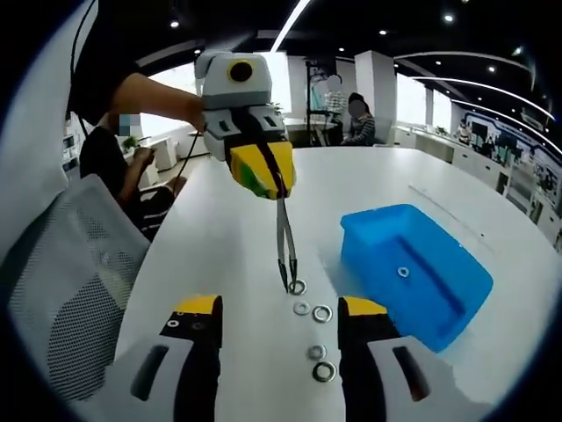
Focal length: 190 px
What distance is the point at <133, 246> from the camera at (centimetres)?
22
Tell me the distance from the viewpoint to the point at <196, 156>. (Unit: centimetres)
406
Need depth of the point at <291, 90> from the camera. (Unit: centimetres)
366
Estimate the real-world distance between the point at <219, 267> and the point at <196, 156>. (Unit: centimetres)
460
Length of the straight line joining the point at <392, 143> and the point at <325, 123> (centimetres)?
199
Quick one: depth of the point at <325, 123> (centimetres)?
200
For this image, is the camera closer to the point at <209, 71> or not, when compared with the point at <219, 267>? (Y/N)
Y
